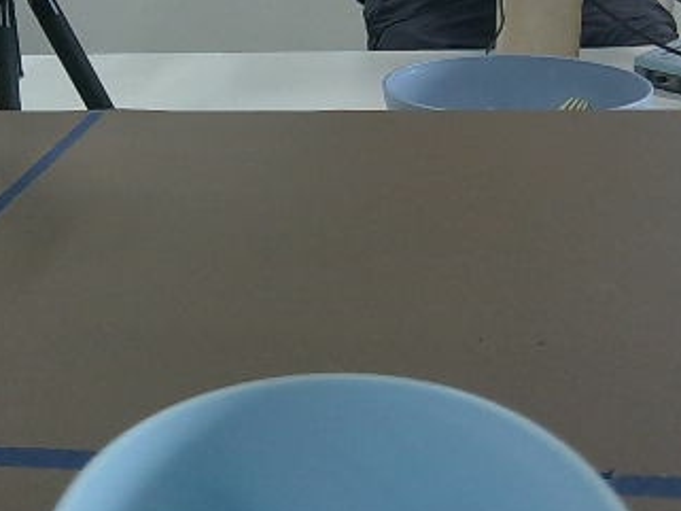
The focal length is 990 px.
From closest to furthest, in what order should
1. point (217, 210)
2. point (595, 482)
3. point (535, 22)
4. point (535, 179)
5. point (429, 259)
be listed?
point (595, 482), point (429, 259), point (217, 210), point (535, 179), point (535, 22)

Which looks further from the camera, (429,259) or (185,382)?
(429,259)

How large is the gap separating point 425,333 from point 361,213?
0.410ft

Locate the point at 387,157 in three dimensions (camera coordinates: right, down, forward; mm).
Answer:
(27, -56, 569)

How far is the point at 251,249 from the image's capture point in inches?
17.62

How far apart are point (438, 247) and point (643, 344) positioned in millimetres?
110

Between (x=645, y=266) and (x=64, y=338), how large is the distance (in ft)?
0.791

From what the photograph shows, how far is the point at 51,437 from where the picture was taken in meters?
0.312

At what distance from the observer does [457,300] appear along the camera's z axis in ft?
1.312

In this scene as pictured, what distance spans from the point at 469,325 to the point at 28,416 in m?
0.164

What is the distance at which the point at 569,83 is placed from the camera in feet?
2.652

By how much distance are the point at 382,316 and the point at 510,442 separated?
19.8 cm

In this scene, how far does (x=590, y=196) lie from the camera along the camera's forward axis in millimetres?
507

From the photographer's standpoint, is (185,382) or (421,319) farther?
(421,319)

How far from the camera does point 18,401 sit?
331 mm

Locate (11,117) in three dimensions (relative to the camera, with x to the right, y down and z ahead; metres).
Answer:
(-0.224, -0.094, 0.654)

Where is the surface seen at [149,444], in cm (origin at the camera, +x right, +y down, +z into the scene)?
(-3.6, 3.5, 18.7)

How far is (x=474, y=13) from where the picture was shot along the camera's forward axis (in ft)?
4.856

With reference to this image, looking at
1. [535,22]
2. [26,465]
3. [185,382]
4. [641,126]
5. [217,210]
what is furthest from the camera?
[535,22]

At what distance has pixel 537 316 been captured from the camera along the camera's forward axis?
388 mm

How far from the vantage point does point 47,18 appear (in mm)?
835

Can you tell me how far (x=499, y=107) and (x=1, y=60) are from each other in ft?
1.353
